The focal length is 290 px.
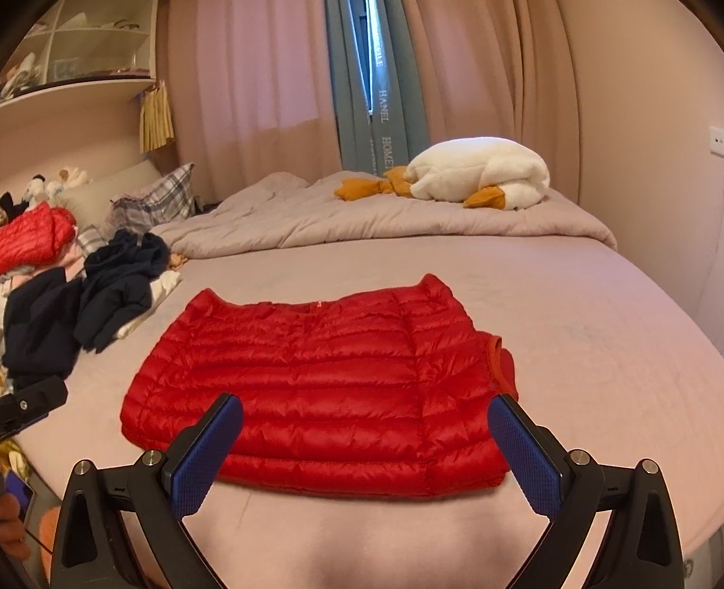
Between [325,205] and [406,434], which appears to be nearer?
[406,434]

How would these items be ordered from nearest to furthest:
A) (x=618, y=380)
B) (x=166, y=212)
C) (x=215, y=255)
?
(x=618, y=380)
(x=215, y=255)
(x=166, y=212)

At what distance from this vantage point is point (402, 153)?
132.0 cm

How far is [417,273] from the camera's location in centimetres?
59.2

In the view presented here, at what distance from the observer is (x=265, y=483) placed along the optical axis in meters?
0.216

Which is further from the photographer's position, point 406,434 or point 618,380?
point 618,380

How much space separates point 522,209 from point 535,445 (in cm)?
84.1

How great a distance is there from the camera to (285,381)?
0.839 feet

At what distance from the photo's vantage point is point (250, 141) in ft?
4.409

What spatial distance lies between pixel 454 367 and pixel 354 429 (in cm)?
10.6

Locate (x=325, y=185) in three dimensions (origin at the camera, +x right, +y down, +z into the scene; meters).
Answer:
(-0.163, -0.488, 1.247)

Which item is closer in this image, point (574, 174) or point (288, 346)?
point (288, 346)

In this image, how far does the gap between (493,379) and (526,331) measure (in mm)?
202

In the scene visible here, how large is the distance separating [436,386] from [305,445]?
12.3 cm

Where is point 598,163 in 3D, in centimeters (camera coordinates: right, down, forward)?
(111.1, -64.7, 95.4)

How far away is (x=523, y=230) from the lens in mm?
704

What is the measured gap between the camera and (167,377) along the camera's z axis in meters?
0.278

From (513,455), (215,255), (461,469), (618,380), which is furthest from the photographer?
(215,255)

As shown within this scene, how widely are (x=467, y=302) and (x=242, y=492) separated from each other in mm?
432

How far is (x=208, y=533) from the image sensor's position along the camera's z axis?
184 millimetres

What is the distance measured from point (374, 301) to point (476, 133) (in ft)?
4.153

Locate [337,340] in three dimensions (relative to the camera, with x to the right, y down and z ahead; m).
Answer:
(-0.025, 0.046, 0.294)

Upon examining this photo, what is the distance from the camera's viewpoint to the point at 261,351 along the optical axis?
291 millimetres
